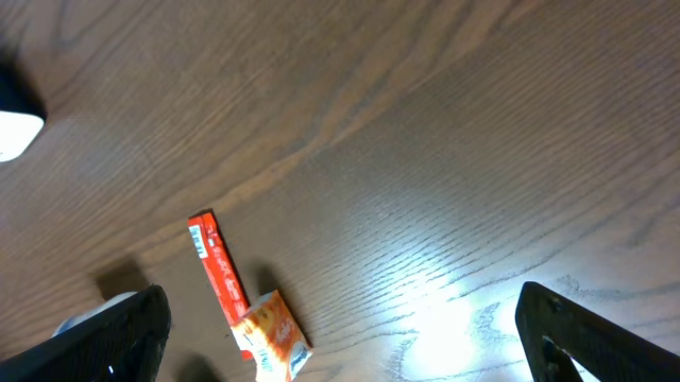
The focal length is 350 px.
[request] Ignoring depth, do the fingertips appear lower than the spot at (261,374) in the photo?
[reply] no
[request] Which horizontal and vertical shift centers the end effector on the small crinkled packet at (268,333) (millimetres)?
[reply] 60 left; 165 down
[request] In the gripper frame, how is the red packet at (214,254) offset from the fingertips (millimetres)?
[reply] 122 left; 127 down; 209 forward
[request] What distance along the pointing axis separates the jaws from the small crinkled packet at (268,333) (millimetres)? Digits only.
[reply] 146
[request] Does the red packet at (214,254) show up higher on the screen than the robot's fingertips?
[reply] yes
